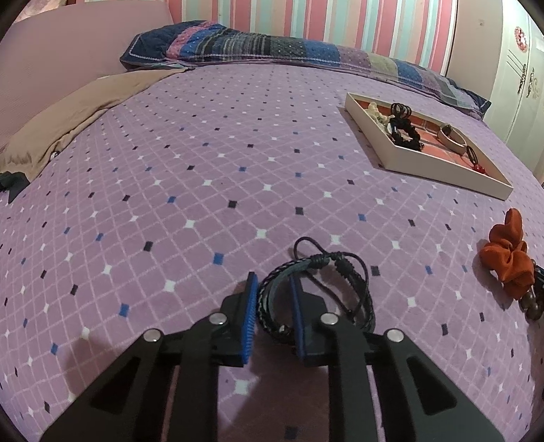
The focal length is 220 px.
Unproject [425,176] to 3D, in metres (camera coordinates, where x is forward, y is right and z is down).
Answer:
(0.238, 0.206, -0.060)

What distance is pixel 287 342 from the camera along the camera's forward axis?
0.09 meters

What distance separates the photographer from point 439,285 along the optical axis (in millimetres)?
131

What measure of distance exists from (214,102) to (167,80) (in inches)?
14.49

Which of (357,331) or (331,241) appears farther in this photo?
(331,241)

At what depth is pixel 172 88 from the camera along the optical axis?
0.47 meters

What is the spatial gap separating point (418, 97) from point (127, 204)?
1.17m

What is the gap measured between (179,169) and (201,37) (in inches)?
44.34

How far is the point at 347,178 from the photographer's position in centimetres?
21.6

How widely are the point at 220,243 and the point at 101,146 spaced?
11.82 inches

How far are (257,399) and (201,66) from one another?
1140 mm

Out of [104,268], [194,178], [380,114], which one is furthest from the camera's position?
[380,114]

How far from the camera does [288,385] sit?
9.0 cm

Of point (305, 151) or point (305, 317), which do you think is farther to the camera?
point (305, 151)

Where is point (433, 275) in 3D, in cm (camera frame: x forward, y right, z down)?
(13.6, 13.0, 4.4)

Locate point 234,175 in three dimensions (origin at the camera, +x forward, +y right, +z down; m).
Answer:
(0.203, -0.036, -0.043)

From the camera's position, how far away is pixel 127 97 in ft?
1.48

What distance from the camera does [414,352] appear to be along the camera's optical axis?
5.3cm

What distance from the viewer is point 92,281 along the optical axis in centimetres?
11.4

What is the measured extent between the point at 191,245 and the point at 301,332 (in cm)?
10.1

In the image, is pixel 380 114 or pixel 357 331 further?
pixel 380 114

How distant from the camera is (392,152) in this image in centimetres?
22.2

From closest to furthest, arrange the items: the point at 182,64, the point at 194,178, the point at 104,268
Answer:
1. the point at 104,268
2. the point at 194,178
3. the point at 182,64
